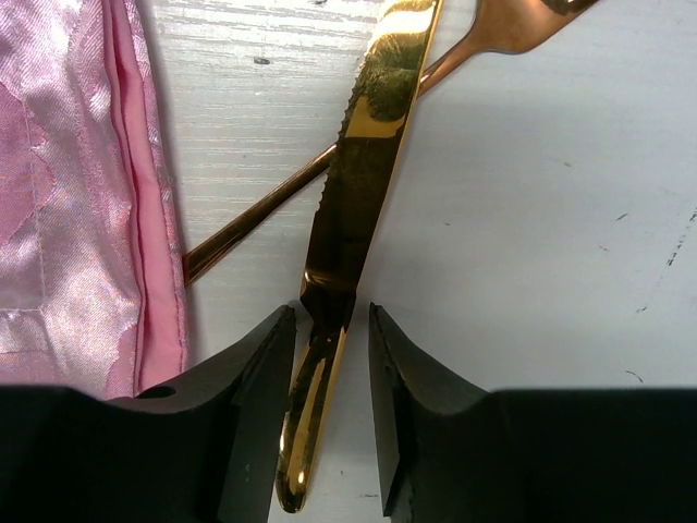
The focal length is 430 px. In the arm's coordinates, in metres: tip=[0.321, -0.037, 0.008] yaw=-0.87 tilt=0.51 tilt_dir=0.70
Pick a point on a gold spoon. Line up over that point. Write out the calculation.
Gold spoon: at (506, 26)
Spot straight below the gripper: (330, 315)
Gap right in the image ~ 0.048 m
Gap up in the image ~ 0.089 m
Image right, in the arm's axes = (cos(yaw), sin(yaw)) = (cos(-0.87), sin(-0.87)) = (0.645, -0.764)
Image up, in the arm's axes = (-sin(yaw), cos(yaw)) = (0.764, 0.645)
Move = gap right * image right + gap up * image up = 0.048 * (0.645, -0.764) + 0.089 * (0.764, 0.645) = (0.099, 0.021) m
New position = tip + move = (0.321, -0.037) + (0.099, 0.021) = (0.420, -0.016) m
Distance to move = sqrt(0.099**2 + 0.021**2) = 0.101 m
Already lined up (within 0.02 m)? 0.101 >= 0.02, so no
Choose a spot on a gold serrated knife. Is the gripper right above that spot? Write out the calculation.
Gold serrated knife: at (371, 135)
Spot straight below the gripper: (330, 315)
Gap right in the image ~ 0.013 m
Gap up in the image ~ 0.060 m
Image right, in the arm's axes = (cos(yaw), sin(yaw)) = (cos(-0.87), sin(-0.87)) = (0.645, -0.764)
Image up, in the arm's axes = (-sin(yaw), cos(yaw)) = (0.764, 0.645)
Move = gap right * image right + gap up * image up = 0.013 * (0.645, -0.764) + 0.060 * (0.764, 0.645) = (0.054, 0.029) m
New position = tip + move = (0.321, -0.037) + (0.054, 0.029) = (0.375, -0.008) m
Distance to move = sqrt(0.054**2 + 0.029**2) = 0.061 m
Lined up (within 0.02 m)? 0.061 >= 0.02, so no
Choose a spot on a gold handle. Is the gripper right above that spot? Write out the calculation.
Gold handle: at (310, 394)
Spot straight below the gripper: (330, 315)
Gap right in the image ~ -0.007 m
Gap up in the image ~ -0.032 m
Image right, in the arm's axes = (cos(yaw), sin(yaw)) = (cos(-0.87), sin(-0.87)) = (0.645, -0.764)
Image up, in the arm's axes = (-sin(yaw), cos(yaw)) = (0.764, 0.645)
Move = gap right * image right + gap up * image up = -0.007 * (0.645, -0.764) + (-0.032) * (0.764, 0.645) = (-0.029, -0.015) m
New position = tip + move = (0.321, -0.037) + (-0.029, -0.015) = (0.292, -0.052) m
Distance to move = sqrt((-0.029)**2 + (-0.015)**2) = 0.033 m
Lined up (within 0.02 m)? 0.033 >= 0.02, so no
